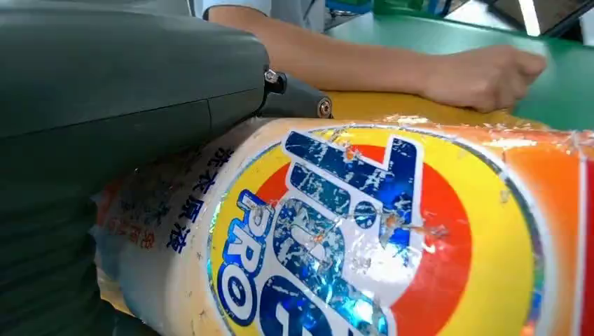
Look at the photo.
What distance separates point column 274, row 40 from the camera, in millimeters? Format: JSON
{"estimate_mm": 327}
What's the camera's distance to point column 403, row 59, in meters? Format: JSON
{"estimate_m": 0.330}
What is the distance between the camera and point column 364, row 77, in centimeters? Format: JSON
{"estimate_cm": 33.4}
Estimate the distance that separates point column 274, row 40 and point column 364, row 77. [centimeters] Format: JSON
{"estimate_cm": 10.7}
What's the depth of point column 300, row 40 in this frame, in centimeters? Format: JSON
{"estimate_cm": 32.8}
